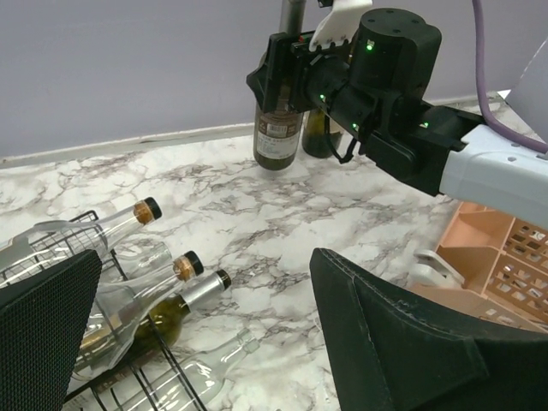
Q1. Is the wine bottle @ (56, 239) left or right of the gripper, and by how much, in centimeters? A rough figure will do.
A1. 18 centimeters to the left.

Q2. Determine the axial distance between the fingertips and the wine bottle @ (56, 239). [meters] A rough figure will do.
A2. Around 0.17 meters.

